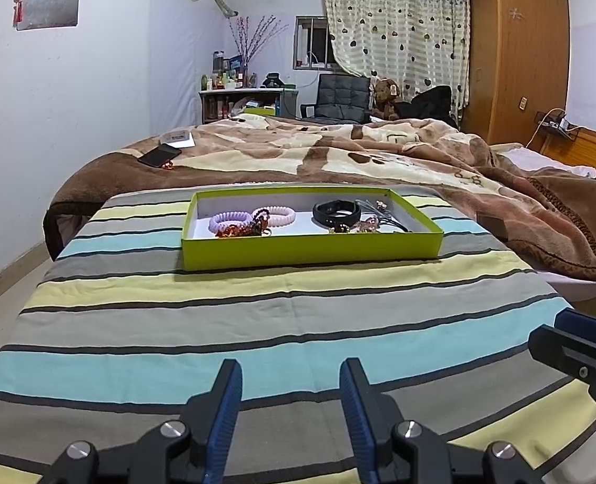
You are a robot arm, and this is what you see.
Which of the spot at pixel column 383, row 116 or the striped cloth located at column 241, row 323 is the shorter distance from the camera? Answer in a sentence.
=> The striped cloth located at column 241, row 323 is the nearer one.
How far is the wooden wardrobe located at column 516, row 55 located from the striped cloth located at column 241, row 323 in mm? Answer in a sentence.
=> My estimate is 2302 millimetres.
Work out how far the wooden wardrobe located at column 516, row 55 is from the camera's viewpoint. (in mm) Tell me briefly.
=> 1465 millimetres from the camera.
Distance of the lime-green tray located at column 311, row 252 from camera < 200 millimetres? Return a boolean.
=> false
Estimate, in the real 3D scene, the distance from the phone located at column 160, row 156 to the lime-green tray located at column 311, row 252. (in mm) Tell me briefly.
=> Estimated: 799 millimetres.
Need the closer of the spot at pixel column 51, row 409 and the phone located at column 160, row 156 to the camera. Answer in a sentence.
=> The closer one is the spot at pixel column 51, row 409.
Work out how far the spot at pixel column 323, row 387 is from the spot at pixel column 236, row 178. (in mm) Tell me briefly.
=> Approximately 631 millimetres.
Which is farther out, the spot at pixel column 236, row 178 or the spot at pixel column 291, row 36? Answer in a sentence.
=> That's the spot at pixel column 291, row 36.
